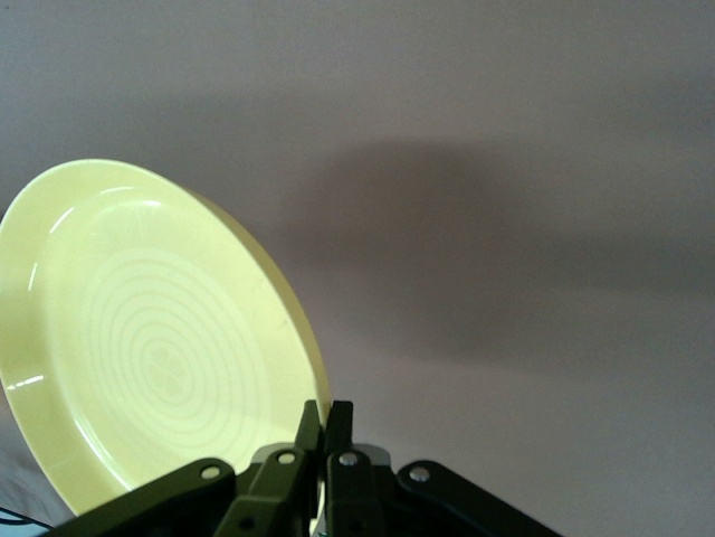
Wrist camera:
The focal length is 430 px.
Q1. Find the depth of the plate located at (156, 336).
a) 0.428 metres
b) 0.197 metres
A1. b

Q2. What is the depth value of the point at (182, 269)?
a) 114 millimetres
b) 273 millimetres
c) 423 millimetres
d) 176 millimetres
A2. d

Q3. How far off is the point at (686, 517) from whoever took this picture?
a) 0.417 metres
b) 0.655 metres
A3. a

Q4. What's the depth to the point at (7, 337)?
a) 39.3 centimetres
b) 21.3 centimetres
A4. b

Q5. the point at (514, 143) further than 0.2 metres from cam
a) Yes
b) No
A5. a

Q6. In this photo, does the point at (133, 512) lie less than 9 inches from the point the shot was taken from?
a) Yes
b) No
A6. a

